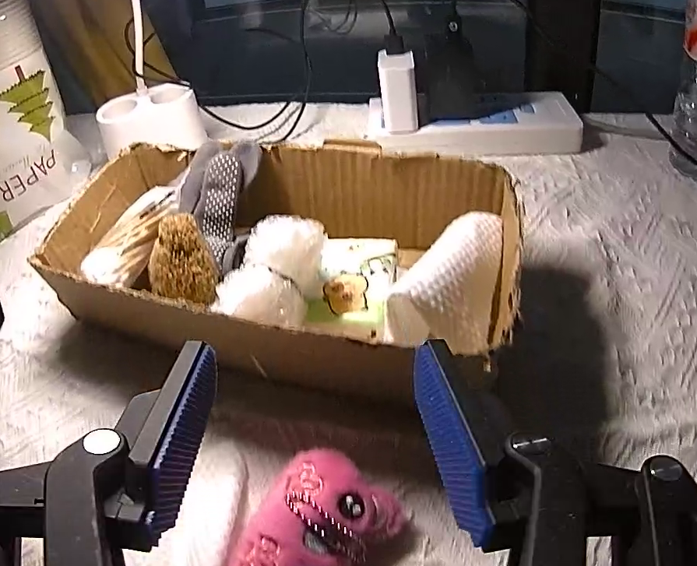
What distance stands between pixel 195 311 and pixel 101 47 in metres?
0.40

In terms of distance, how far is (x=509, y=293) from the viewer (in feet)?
0.64

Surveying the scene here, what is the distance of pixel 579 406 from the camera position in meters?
0.22

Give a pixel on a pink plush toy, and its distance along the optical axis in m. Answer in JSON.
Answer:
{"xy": [315, 541], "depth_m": 0.165}

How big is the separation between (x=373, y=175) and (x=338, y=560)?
0.687 feet

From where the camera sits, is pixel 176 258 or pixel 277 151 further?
pixel 277 151

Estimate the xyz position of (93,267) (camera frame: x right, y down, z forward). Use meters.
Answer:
(-0.143, -0.006, 0.242)

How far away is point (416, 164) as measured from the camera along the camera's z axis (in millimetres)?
269

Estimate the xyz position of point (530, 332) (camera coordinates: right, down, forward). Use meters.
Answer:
(0.102, 0.029, 0.255)

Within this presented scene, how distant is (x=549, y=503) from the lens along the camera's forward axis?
66 millimetres

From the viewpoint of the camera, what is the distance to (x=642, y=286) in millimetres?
265

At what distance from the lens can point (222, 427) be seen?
233 millimetres

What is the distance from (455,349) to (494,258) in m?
0.06

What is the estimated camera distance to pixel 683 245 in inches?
11.10

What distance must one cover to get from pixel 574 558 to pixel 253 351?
0.605 ft

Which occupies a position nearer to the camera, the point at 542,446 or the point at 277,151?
the point at 542,446

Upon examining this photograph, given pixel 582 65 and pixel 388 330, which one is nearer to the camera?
pixel 388 330

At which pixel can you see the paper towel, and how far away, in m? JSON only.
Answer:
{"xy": [198, 564], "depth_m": 0.182}

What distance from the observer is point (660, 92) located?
0.45 meters
